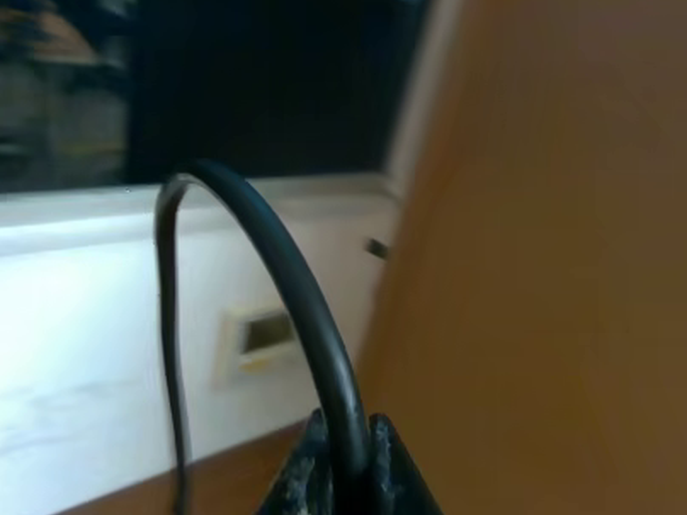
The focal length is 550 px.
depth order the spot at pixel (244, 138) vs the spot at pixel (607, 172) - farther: the spot at pixel (244, 138)
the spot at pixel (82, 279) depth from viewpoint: 0.519 m
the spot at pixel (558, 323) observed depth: 0.580 m
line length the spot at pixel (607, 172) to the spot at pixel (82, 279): 0.509 m
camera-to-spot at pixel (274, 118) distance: 0.614 m
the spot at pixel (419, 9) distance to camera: 0.651 m
